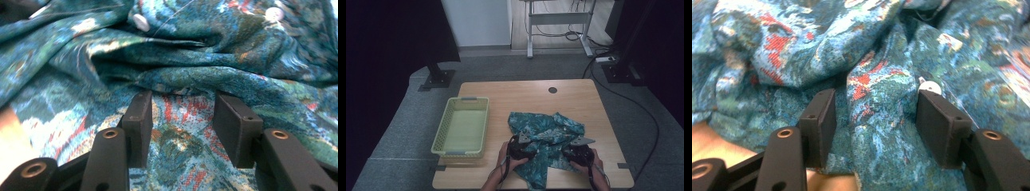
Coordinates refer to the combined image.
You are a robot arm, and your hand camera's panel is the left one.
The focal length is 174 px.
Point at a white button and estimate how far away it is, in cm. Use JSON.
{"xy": [140, 21], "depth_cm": 9.5}
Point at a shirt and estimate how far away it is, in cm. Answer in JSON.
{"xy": [219, 51], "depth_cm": 9.2}
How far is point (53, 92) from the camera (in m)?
0.10
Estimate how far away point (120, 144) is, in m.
0.06
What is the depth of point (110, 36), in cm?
9.4
